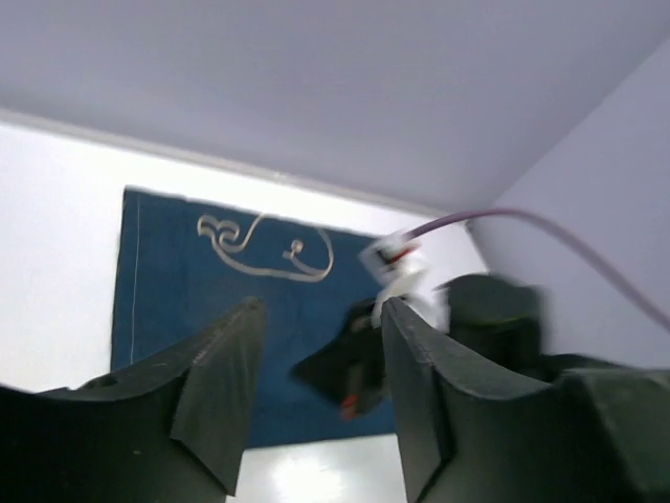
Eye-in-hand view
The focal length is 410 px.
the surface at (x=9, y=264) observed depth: 0.44 m
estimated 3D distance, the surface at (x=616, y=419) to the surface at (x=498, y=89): 0.84 m
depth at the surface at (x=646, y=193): 0.74 m
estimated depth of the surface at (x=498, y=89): 0.75 m
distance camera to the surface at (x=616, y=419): 0.03 m
